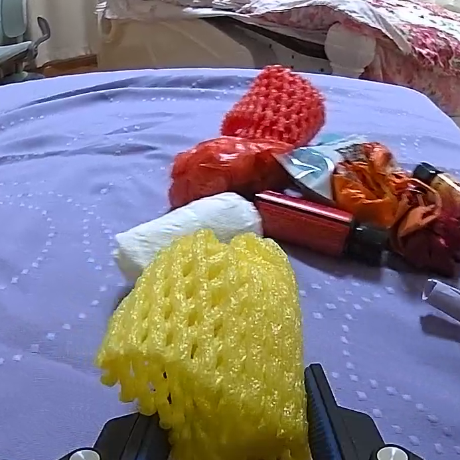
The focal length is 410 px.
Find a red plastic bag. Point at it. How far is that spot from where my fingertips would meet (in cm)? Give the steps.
Where the fingertips would meet: at (237, 388), depth ≈ 13.1 cm
Red plastic bag: at (243, 166), depth ≈ 20.1 cm
Forward = object depth - fingertip depth = 20.1 - 13.1 = 7.0 cm
Right of the fingertips ≈ 0.3 cm
Down from the fingertips ≈ -9.3 cm
Straight-line distance = √(forward² + right² + down²) = √(7.0² + 0.3² + (-9.3)²) = 11.6 cm
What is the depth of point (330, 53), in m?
0.63
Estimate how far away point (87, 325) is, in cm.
16.9
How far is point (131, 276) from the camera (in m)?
0.17
